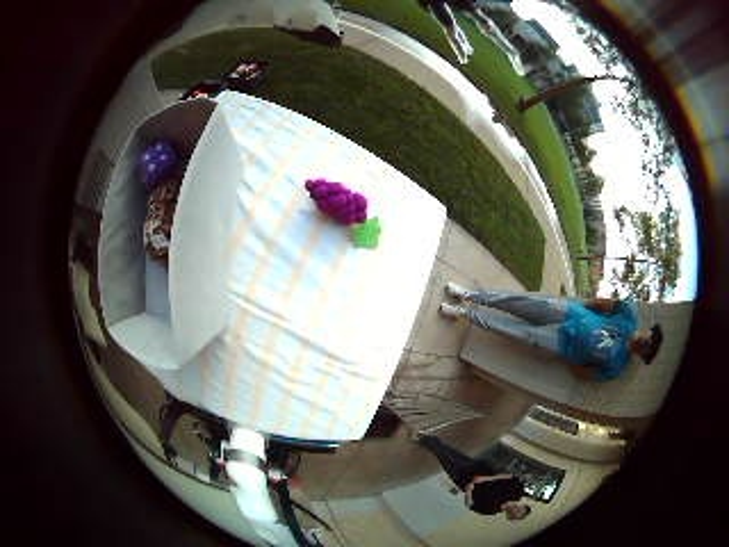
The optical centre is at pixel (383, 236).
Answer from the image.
1. Find the depth of pixel 320,352.
It's about 30.2cm away.
2. As seen in the photo, which lies farther from the camera: pixel 399,256 or pixel 500,370?
Pixel 500,370.
3. Which is farther from the spot the photo was taken from, pixel 484,295 or pixel 388,286?
It's pixel 484,295.
4. Pixel 438,101 — depth?
I'd estimate 157.5cm.
5. Pixel 429,238 — depth?
Estimated at 43.3cm.
6. Using depth, how far is pixel 388,286 from pixel 500,370?
Roughly 153.8cm.
